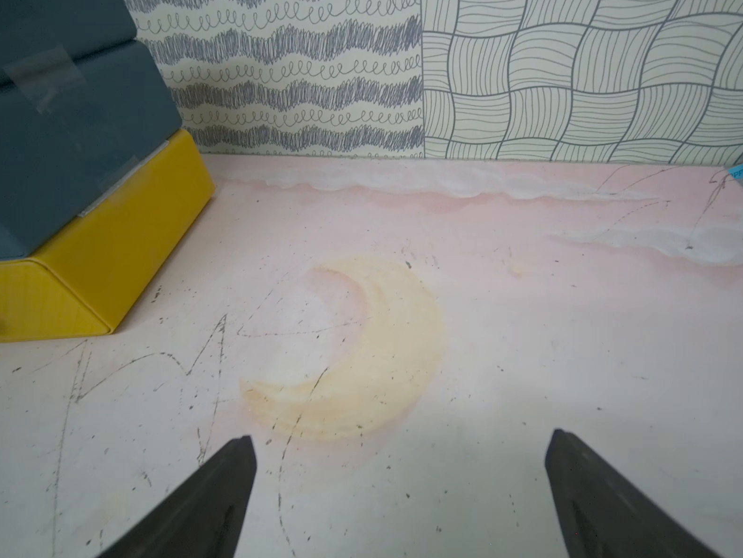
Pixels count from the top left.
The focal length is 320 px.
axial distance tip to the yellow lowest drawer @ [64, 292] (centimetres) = 12.0
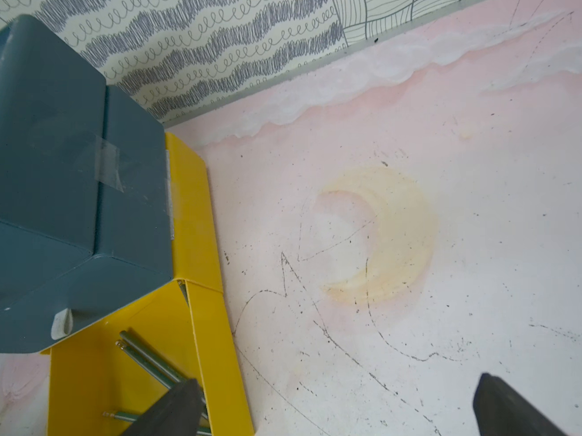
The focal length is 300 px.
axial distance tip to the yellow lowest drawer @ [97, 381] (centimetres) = 17.7
